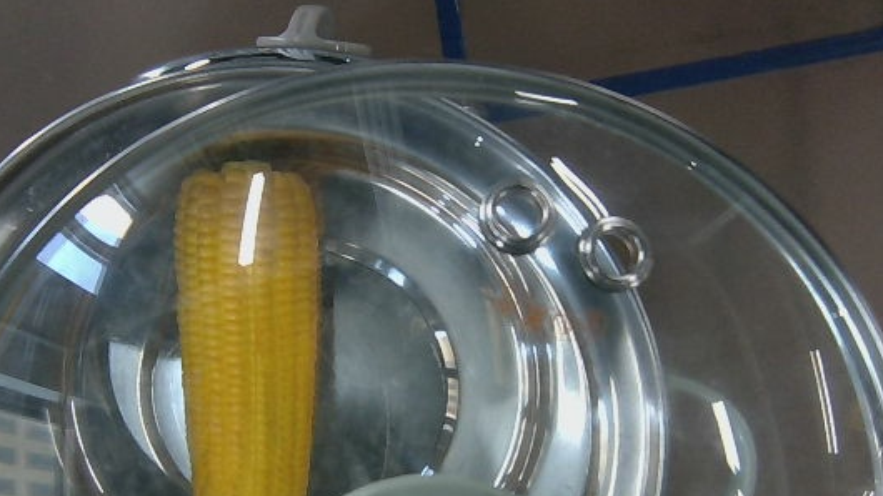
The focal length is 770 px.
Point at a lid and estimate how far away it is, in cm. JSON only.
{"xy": [488, 277], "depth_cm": 26.6}
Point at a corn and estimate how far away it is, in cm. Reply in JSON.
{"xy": [247, 243], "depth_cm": 26.0}
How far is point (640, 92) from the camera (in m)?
0.344
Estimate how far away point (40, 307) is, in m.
0.218
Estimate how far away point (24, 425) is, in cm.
22.4
